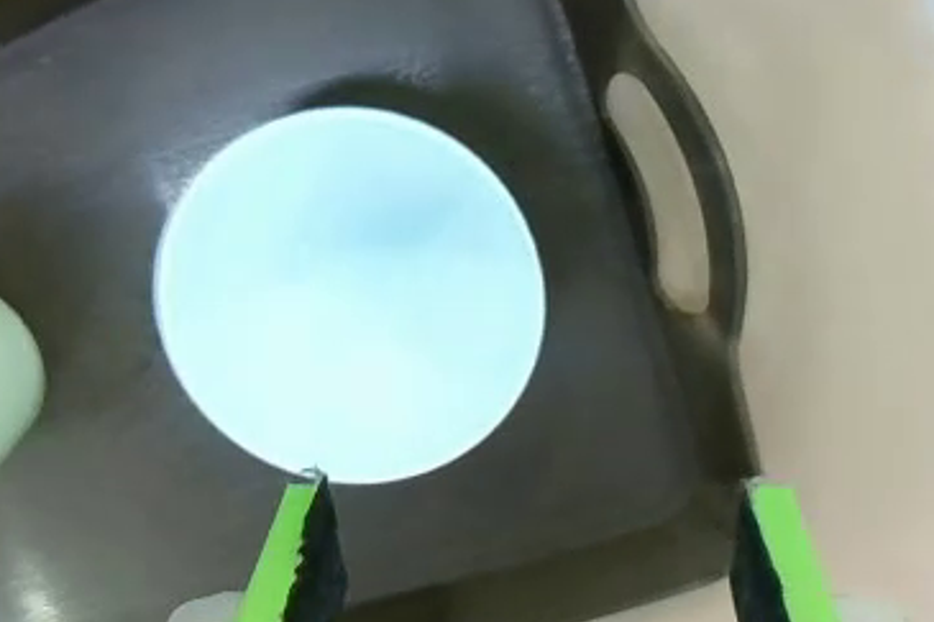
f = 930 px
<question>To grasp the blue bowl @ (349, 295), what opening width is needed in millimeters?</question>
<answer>116</answer>
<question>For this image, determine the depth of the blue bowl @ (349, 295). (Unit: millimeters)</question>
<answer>273</answer>
